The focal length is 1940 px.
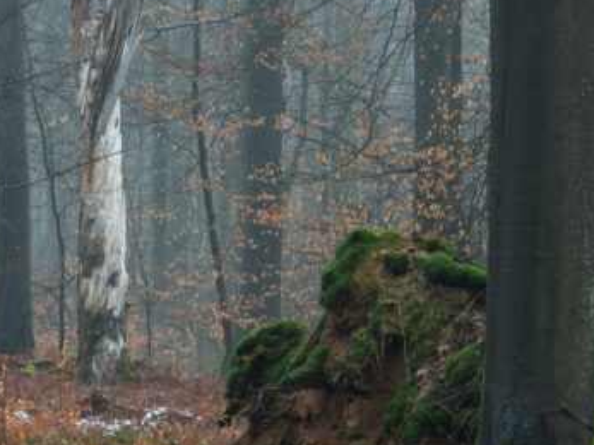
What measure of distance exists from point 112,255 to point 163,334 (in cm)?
3046

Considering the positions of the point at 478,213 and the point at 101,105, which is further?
the point at 101,105

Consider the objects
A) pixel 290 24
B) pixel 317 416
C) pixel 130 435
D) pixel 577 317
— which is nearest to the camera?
pixel 577 317

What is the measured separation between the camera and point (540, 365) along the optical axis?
9.14m

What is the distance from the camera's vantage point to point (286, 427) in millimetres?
12420

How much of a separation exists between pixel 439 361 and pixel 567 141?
2.78 metres

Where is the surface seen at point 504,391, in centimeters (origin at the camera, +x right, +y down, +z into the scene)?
(99, 80, 926)

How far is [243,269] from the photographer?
37397 millimetres

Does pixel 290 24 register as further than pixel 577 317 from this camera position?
Yes

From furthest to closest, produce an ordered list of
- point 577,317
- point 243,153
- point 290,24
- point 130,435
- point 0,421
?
point 243,153
point 290,24
point 130,435
point 0,421
point 577,317

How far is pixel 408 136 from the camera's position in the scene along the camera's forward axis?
159ft

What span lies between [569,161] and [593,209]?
0.26 metres

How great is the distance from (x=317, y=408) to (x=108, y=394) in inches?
481

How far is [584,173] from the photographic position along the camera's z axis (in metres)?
9.35

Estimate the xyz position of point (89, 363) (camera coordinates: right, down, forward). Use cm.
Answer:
(-284, 193, 2661)

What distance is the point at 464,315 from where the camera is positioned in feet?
40.0

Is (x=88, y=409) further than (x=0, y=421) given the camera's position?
Yes

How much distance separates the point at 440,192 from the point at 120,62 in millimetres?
6006

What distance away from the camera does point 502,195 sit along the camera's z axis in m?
9.53

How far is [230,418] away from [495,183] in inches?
154

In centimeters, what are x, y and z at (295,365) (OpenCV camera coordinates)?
(-1, 94, 1272)

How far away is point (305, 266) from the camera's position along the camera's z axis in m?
40.8

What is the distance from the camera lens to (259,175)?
35.6 metres
